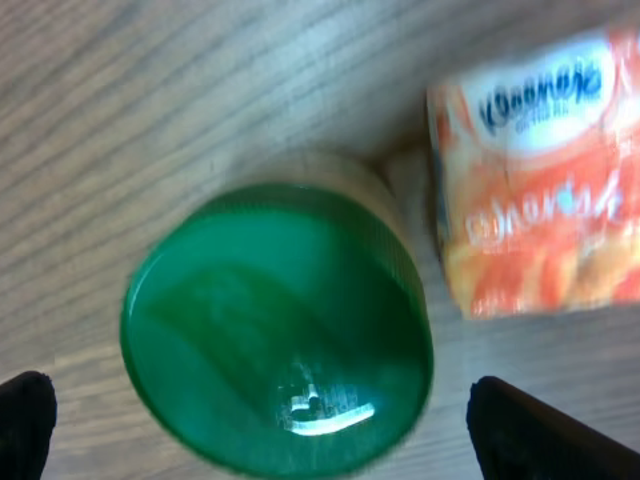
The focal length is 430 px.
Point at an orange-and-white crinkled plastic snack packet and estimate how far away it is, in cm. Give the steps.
Position in the image: (539, 118)
Opposite edges: (535, 53), (559, 309)
Size in pixels = √((559 − 535)² + (309 − 53)²) = 257 px
Real size ≈ 7.4 cm
Depth = focal length × real size ÷ size in pixels = 430 × 7.4 ÷ 257 = 12.4 cm
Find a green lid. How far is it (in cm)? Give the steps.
Position in the image: (275, 335)
Opposite edges: (122, 330), (428, 330)
Size in pixels = 428 − 122 = 306 px
Real size ≈ 6.3 cm
Depth = focal length × real size ÷ size in pixels = 430 × 6.3 ÷ 306 = 8.9 cm
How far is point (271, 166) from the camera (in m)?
0.160
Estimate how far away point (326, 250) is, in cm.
8.0
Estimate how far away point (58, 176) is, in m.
0.181
